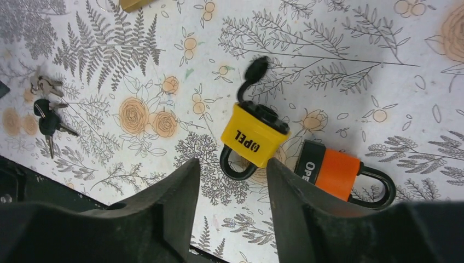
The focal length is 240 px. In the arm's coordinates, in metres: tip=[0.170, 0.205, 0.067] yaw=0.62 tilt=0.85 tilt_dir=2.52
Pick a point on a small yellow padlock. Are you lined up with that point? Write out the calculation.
Small yellow padlock: at (255, 133)
Where the gripper would land, going straight down: (250, 153)
Error right in the image ≈ 0.004 m
Error up in the image ≈ 0.017 m
Image right, in the arm's axes = (cos(yaw), sin(yaw)) = (cos(0.62), sin(0.62)) = (0.814, 0.581)
Image up, in the arm's axes = (-sin(yaw), cos(yaw)) = (-0.581, 0.814)
Move = error right * image right + error up * image up = 0.004 * (0.814, 0.581) + 0.017 * (-0.581, 0.814) = (-0.007, 0.016) m
Goal = tip + move = (0.170, 0.205) + (-0.007, 0.016) = (0.163, 0.221) m
Length of the move = sqrt((-0.007)^2 + 0.016^2) = 0.017 m
Lined up (within 0.02 m)? 0.017 < 0.02, so yes
